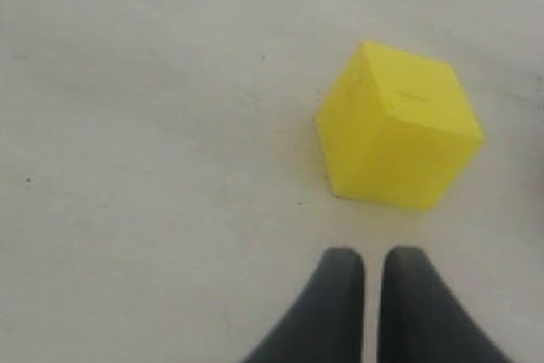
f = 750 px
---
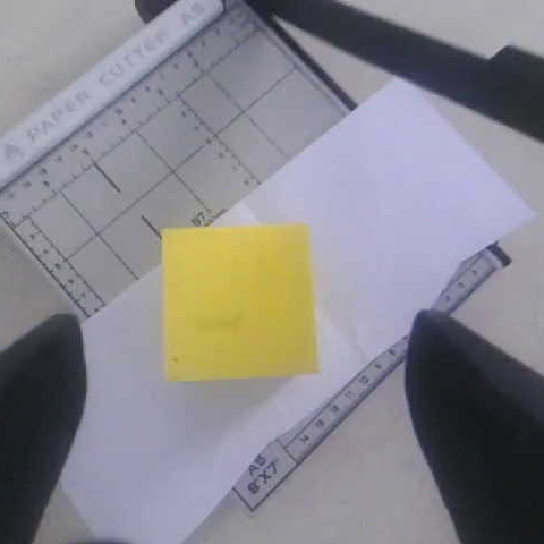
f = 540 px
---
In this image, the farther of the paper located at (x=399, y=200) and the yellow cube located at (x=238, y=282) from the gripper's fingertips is the paper.
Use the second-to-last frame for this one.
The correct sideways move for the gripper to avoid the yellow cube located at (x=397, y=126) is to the left.
